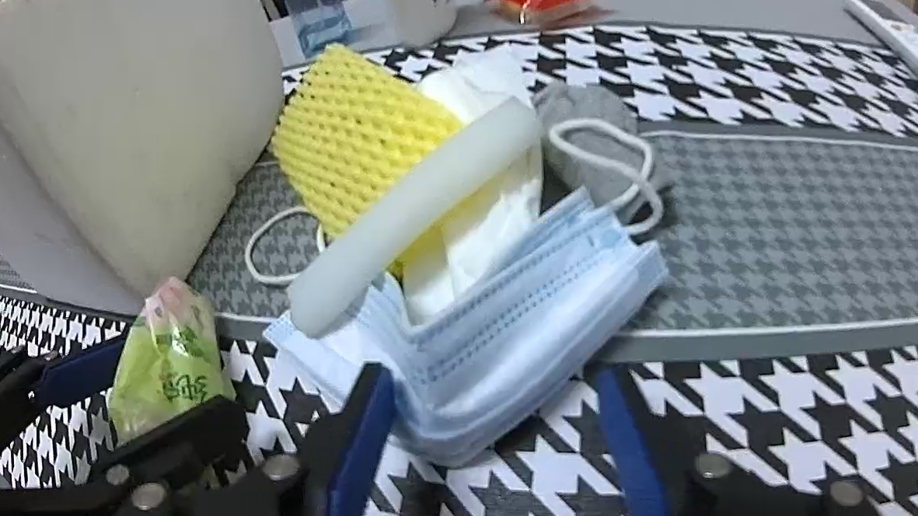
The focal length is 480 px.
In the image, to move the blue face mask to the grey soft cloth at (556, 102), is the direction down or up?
up
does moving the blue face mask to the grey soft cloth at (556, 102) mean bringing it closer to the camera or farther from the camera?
farther
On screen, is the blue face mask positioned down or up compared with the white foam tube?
down
